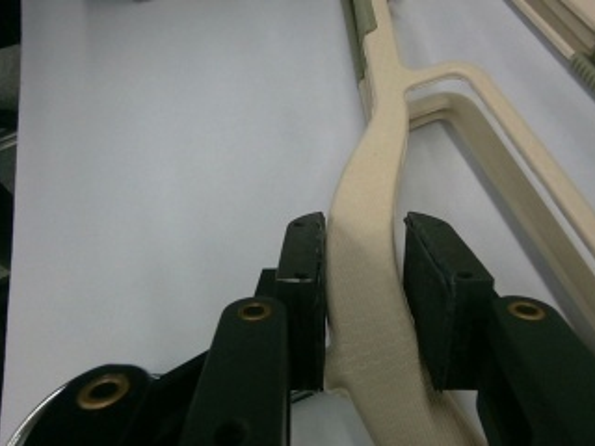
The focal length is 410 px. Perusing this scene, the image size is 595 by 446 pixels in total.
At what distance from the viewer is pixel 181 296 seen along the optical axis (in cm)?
13.4

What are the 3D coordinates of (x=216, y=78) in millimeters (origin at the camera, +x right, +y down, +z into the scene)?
(-35, -63, 180)

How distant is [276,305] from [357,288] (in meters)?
0.024

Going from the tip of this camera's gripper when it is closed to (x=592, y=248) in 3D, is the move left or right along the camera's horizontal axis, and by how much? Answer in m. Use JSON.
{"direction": "right", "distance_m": 0.050}

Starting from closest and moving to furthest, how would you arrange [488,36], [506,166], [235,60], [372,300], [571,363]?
[571,363], [372,300], [506,166], [488,36], [235,60]

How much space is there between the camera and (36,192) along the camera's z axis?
0.173 m

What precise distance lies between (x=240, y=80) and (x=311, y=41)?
0.036 m

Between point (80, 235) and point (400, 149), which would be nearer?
point (400, 149)

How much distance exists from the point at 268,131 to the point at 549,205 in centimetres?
10.1

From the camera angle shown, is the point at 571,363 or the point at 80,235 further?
the point at 80,235

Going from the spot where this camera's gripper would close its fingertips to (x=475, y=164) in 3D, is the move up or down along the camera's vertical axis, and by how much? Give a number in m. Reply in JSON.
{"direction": "up", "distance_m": 0.026}

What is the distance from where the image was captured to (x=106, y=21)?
221mm

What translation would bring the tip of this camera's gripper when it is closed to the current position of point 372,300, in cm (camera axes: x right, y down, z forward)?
(-0.2, 1.0, -2.7)

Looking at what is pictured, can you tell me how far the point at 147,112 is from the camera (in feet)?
0.591

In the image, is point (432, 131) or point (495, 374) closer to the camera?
point (495, 374)

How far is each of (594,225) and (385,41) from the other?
0.089 metres

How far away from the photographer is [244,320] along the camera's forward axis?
6.4 cm

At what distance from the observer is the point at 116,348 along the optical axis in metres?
0.131

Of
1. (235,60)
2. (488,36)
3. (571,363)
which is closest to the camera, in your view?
(571,363)

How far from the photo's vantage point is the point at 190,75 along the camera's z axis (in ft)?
0.608

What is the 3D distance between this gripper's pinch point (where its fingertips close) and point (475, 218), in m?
0.040

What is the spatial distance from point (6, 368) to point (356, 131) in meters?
0.141

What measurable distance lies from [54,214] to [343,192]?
125mm

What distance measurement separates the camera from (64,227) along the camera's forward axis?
6.31 inches

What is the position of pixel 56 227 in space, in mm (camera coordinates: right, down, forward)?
(-91, 2, 161)

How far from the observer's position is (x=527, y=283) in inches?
4.34

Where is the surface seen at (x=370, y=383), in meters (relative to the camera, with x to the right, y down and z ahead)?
(0.014, 0.031, 0.077)
